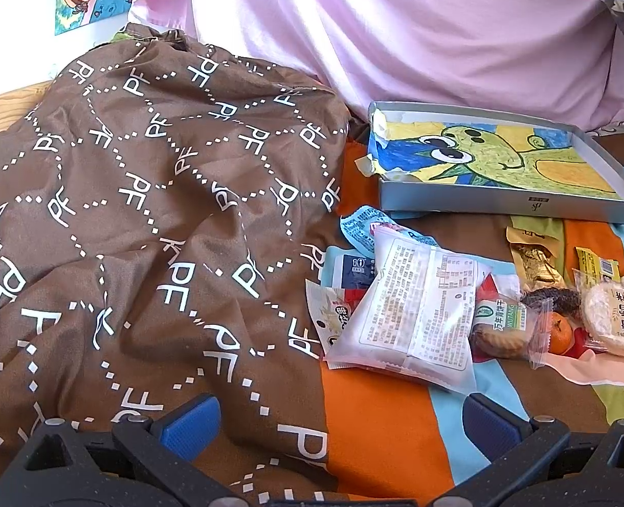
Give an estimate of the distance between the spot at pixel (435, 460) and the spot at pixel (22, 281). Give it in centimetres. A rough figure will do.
27 centimetres
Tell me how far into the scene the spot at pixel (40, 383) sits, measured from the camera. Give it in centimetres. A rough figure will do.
14 centimetres
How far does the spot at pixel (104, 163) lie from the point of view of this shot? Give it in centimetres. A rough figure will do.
30 centimetres
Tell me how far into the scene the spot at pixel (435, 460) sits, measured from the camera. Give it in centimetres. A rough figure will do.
18 centimetres
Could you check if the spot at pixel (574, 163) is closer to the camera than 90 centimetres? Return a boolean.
true
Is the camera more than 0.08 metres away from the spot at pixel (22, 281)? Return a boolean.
true
